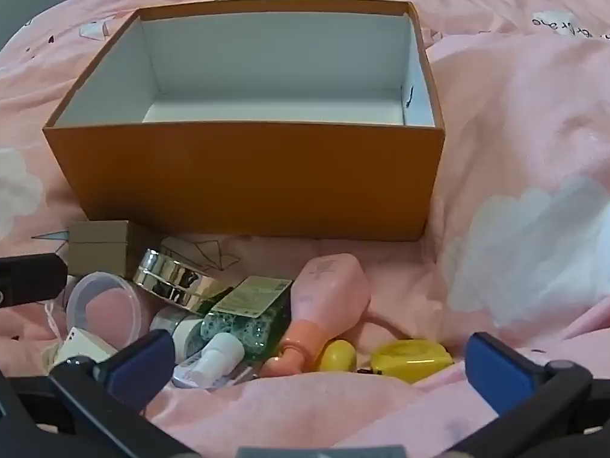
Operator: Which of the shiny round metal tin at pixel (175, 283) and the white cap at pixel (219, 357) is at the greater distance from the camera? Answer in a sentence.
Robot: In terms of distance to the camera, between the shiny round metal tin at pixel (175, 283) and the white cap at pixel (219, 357) the larger belongs to the shiny round metal tin.
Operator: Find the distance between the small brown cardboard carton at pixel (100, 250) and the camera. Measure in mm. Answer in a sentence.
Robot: In this image, the depth of the small brown cardboard carton at pixel (100, 250) is roughly 311mm.
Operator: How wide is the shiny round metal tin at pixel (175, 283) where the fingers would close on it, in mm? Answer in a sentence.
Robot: The physical width of the shiny round metal tin at pixel (175, 283) comes out to 30mm.
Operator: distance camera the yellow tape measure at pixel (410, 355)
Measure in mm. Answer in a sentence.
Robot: The camera sees the yellow tape measure at pixel (410, 355) at a depth of 281mm.
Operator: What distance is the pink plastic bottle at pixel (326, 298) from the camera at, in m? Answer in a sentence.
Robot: The camera sees the pink plastic bottle at pixel (326, 298) at a depth of 0.291m.
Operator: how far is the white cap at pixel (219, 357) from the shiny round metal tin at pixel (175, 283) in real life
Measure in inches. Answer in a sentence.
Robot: Between the shiny round metal tin at pixel (175, 283) and the white cap at pixel (219, 357), the distance is 2.9in.
